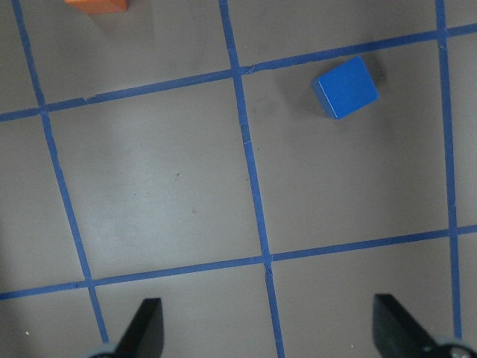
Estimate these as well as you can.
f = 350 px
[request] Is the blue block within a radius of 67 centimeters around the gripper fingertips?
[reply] Yes.
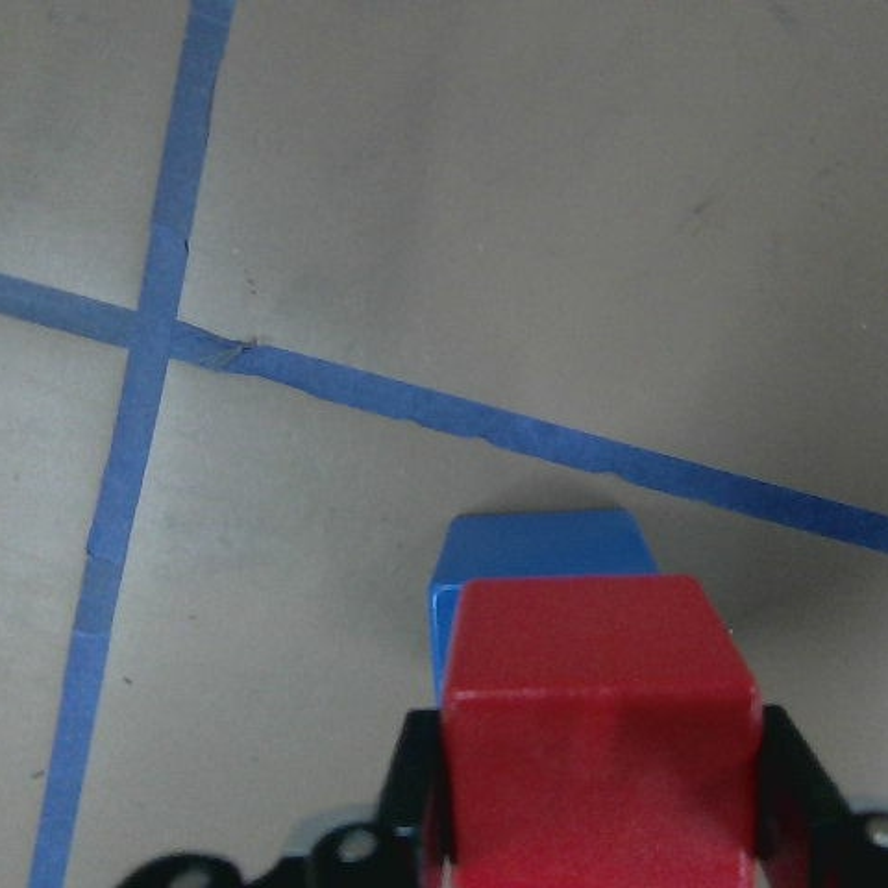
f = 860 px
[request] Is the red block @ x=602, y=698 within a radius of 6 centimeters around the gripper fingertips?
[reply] Yes.
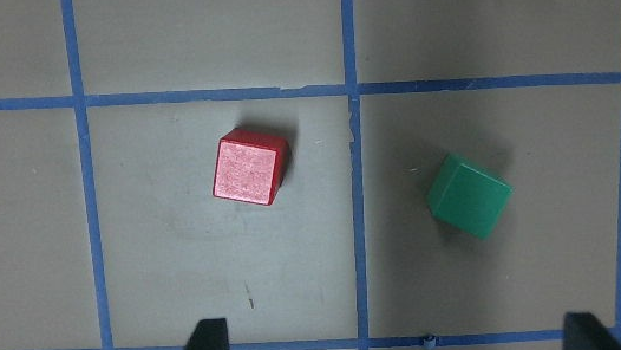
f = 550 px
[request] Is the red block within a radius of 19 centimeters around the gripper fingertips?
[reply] No.
